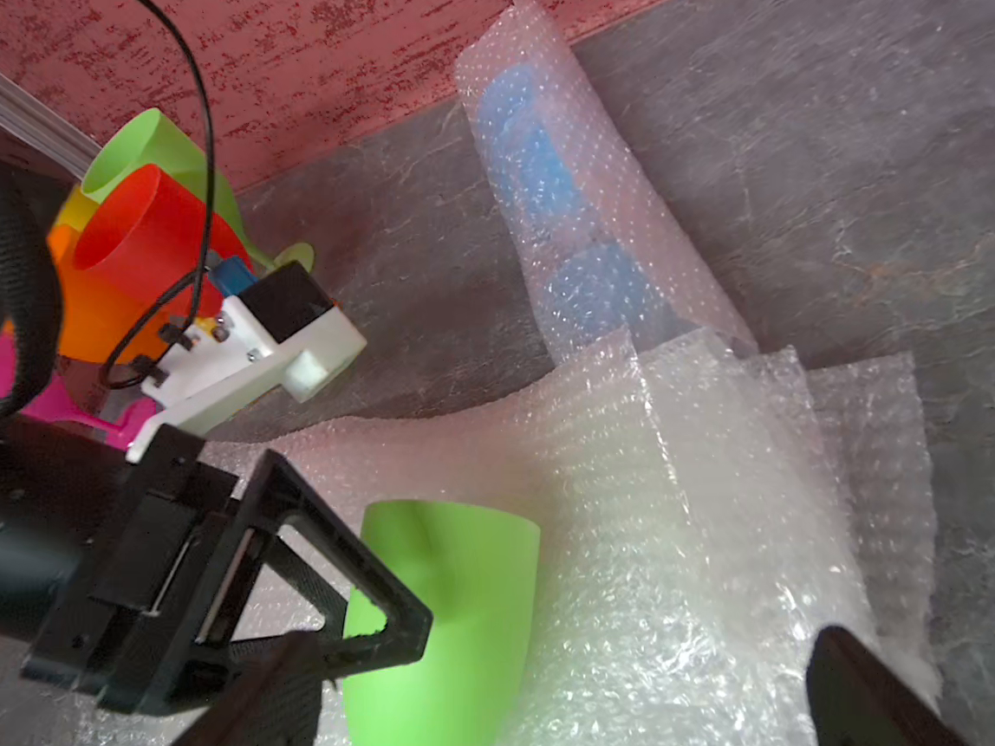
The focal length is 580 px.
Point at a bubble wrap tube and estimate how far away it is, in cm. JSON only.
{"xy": [652, 251], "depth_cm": 28.4}
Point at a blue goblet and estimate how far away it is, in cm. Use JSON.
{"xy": [532, 170], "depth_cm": 34.1}
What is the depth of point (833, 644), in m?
0.090
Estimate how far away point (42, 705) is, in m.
0.454
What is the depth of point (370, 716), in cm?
20.6
